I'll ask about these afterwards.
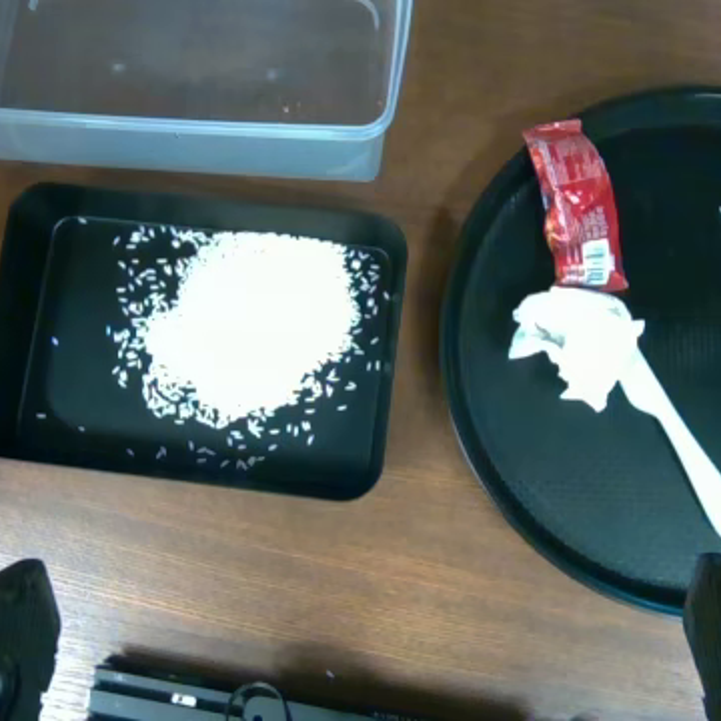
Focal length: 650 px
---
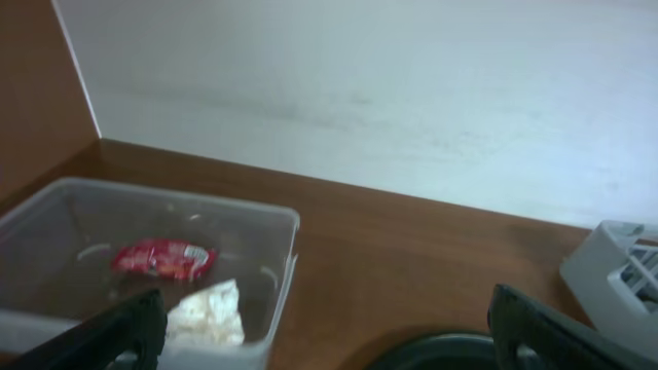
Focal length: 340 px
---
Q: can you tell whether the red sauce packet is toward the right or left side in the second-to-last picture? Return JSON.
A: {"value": "right"}
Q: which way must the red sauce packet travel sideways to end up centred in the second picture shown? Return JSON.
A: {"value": "right"}
